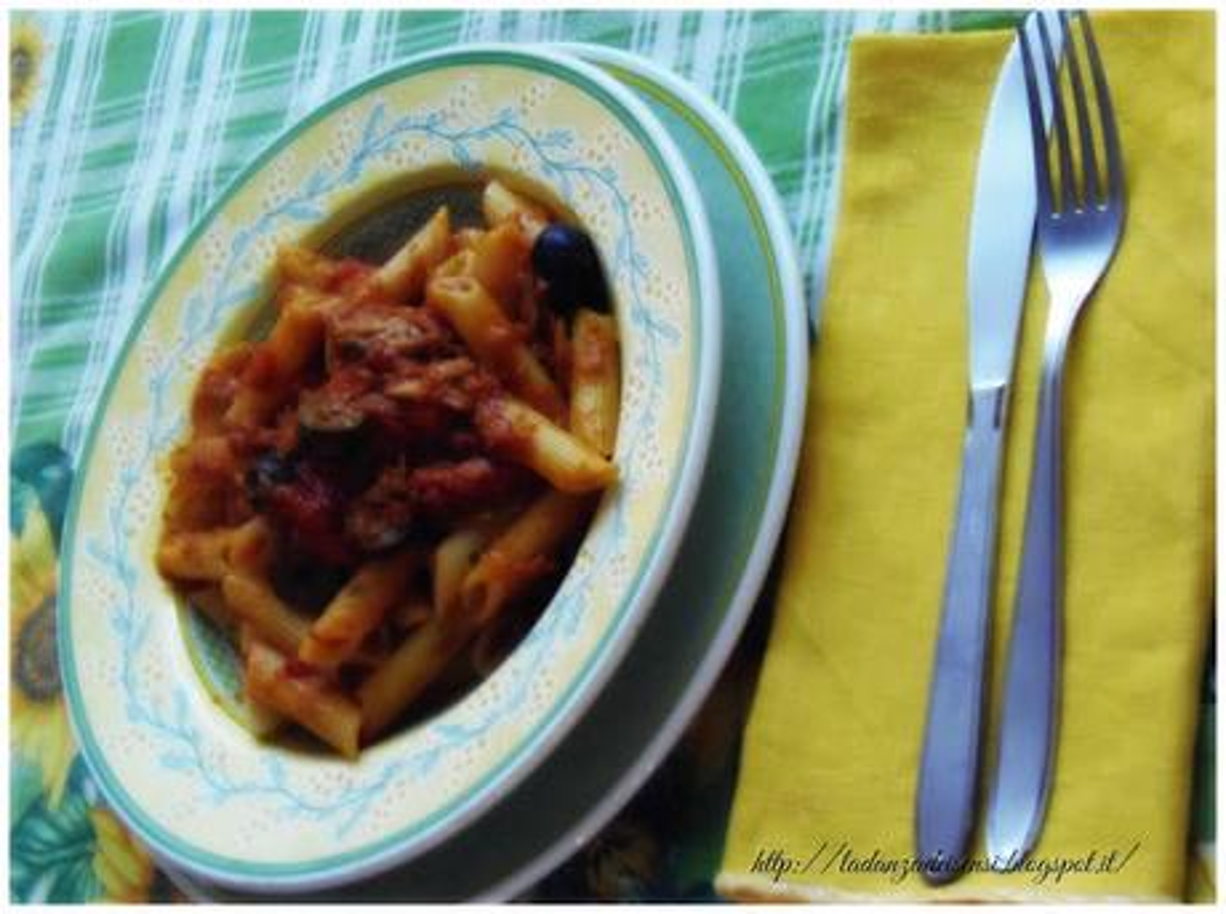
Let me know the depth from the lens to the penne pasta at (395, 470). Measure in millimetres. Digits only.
585

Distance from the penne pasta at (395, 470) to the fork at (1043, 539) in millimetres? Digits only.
160

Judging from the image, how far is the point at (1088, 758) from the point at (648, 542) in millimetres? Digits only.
106

